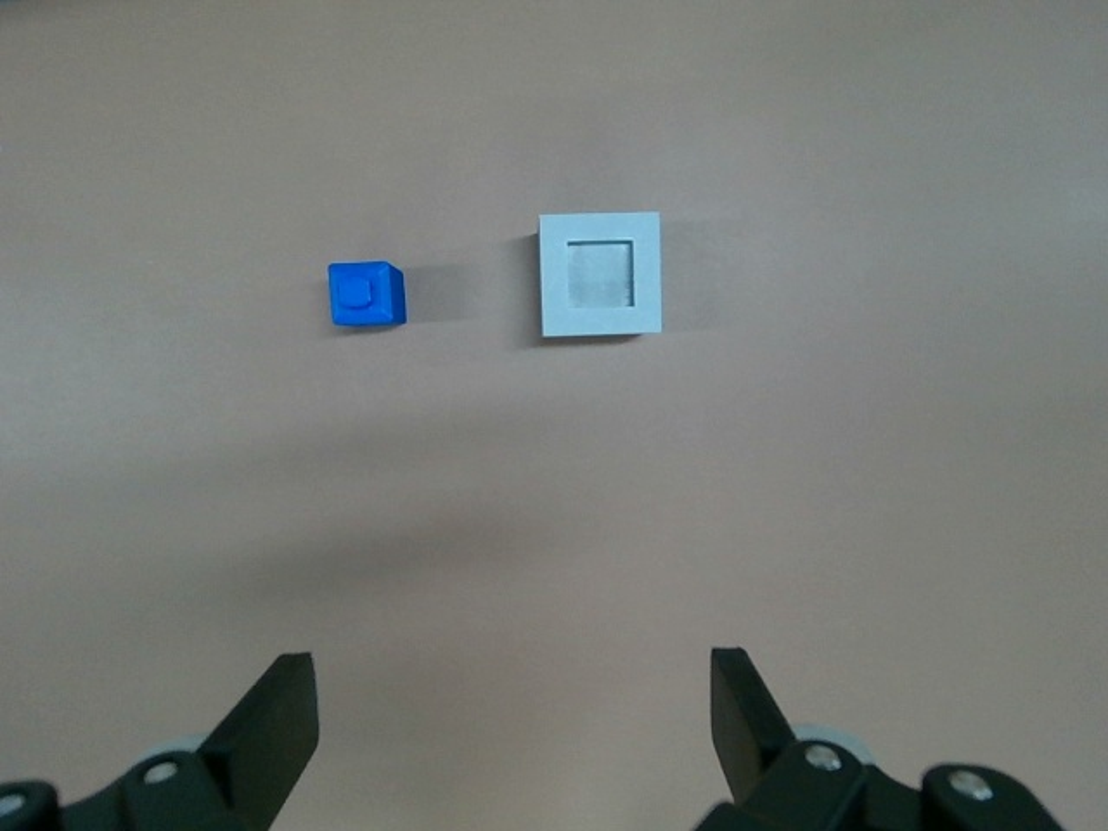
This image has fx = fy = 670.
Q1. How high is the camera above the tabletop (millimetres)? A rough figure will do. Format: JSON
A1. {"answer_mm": 585}

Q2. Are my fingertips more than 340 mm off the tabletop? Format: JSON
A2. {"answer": true}

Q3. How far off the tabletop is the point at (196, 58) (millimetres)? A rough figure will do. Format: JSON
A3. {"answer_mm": 0}

